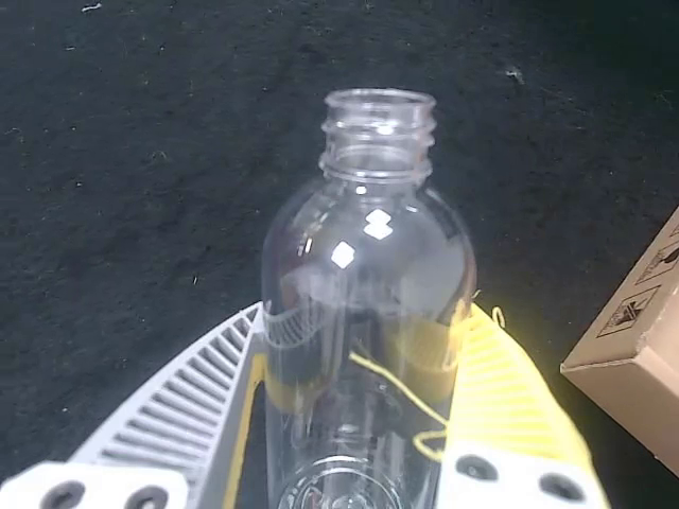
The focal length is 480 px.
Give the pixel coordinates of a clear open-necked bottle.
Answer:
(366, 276)

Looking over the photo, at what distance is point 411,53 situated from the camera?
270 millimetres

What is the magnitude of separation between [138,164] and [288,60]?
99 millimetres

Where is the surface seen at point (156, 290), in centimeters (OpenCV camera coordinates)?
(-7.6, 1.9, 21.6)

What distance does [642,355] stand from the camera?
0.536 feet

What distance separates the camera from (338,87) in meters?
0.261

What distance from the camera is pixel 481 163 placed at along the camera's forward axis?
0.244 meters

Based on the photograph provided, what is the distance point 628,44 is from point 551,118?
2.93 inches

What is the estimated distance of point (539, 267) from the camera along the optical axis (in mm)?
224

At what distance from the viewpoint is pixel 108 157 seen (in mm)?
243

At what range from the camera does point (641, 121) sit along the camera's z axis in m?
0.255

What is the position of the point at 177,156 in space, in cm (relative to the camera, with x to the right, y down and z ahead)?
(-7.5, -4.6, 24.3)

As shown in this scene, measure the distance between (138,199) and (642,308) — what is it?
0.221m

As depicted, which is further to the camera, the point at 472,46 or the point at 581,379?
the point at 472,46

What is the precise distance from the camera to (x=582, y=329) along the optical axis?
0.214 metres

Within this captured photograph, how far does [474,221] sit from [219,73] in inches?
6.17
